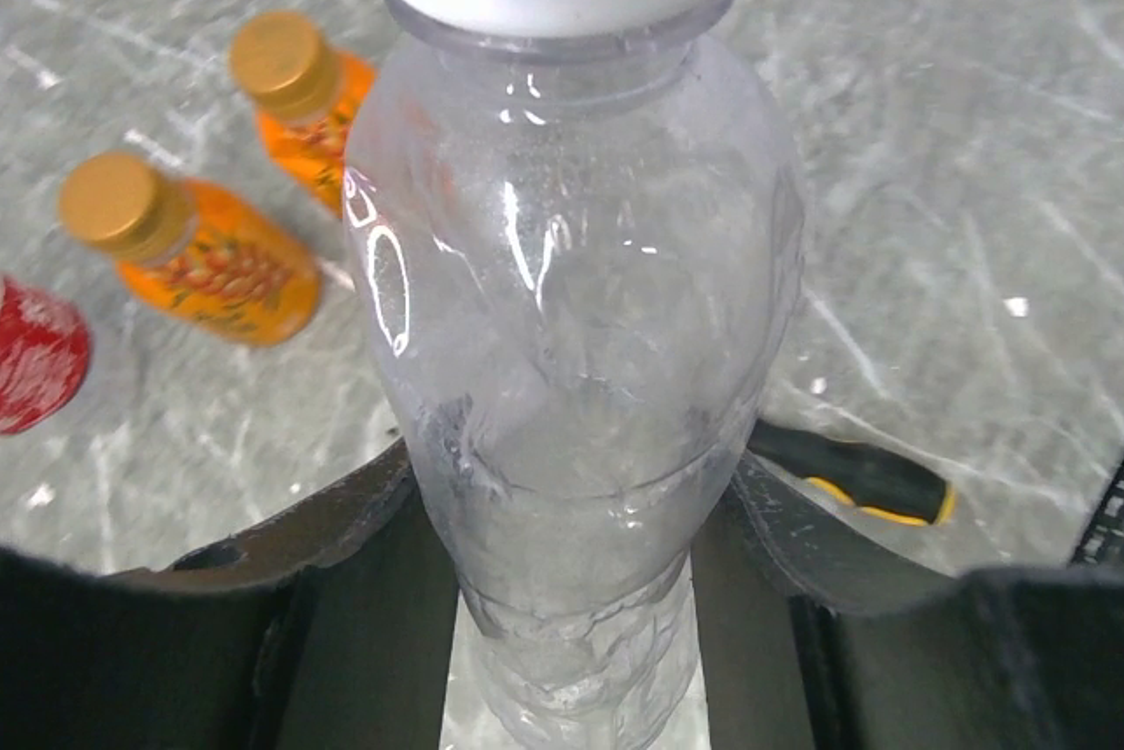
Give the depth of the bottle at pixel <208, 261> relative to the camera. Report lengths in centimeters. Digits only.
32.0

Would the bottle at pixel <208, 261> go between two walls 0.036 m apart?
no

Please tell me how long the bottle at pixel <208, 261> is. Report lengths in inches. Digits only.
4.8

